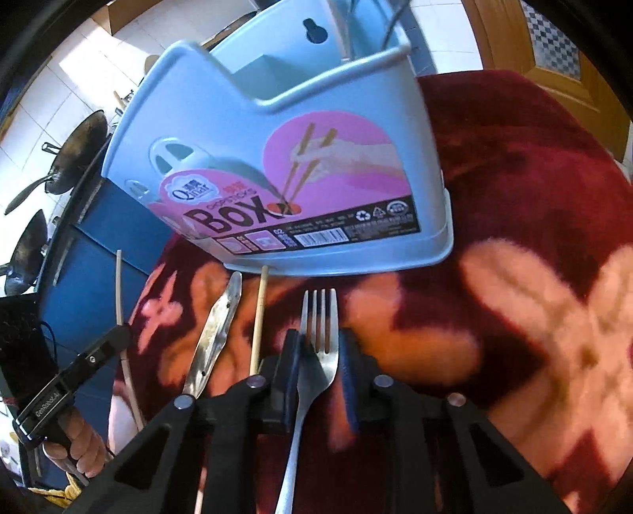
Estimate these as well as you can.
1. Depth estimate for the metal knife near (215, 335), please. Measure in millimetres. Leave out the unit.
158
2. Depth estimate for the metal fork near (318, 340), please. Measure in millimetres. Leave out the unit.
122
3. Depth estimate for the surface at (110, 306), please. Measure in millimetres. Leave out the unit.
494
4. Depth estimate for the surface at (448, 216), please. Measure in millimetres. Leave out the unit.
116
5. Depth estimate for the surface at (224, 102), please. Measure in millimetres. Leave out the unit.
56
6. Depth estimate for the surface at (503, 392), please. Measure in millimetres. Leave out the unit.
69
